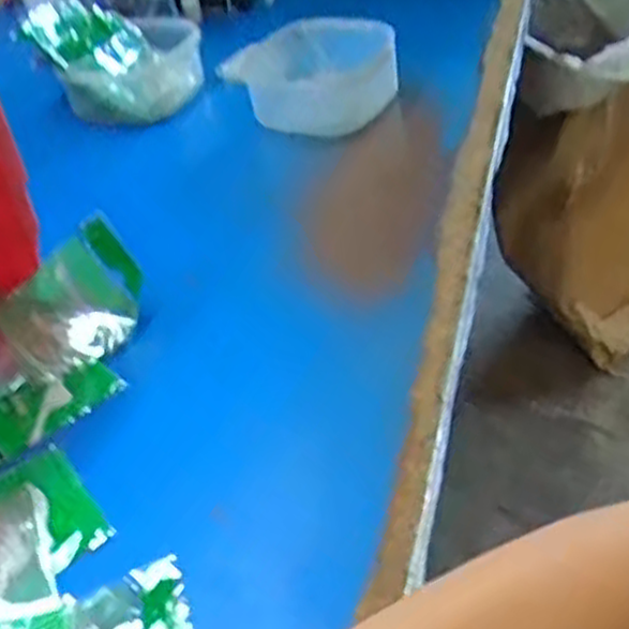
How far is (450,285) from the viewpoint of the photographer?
2.422ft

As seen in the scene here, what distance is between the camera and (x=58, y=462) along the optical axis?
604 millimetres

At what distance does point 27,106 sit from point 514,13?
913 millimetres

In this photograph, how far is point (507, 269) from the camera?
1821 millimetres

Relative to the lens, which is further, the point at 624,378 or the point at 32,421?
the point at 624,378

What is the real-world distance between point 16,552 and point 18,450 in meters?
0.11

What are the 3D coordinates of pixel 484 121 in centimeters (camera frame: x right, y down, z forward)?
(20.6, -23.3, 102.1)

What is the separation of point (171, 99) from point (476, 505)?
0.86m

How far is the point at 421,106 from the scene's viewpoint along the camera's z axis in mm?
1133

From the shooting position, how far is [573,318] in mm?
1745

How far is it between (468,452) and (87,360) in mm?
1000

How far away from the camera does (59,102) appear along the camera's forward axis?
1.17m

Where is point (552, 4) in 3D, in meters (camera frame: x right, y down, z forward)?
(0.599, -0.779, 2.147)

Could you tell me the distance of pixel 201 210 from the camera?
872 mm

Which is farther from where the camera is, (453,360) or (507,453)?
(507,453)

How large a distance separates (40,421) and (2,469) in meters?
0.06

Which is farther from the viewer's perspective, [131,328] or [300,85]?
[300,85]

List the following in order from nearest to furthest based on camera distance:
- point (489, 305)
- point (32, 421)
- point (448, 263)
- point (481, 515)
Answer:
1. point (32, 421)
2. point (448, 263)
3. point (481, 515)
4. point (489, 305)

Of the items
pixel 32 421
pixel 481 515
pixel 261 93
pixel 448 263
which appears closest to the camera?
pixel 32 421

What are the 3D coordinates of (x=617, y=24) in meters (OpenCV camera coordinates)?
(0.749, -0.716, 2.108)

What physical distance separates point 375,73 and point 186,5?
1.565 feet

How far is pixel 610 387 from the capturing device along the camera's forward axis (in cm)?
168.3

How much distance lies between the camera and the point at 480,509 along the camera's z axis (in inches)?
57.68
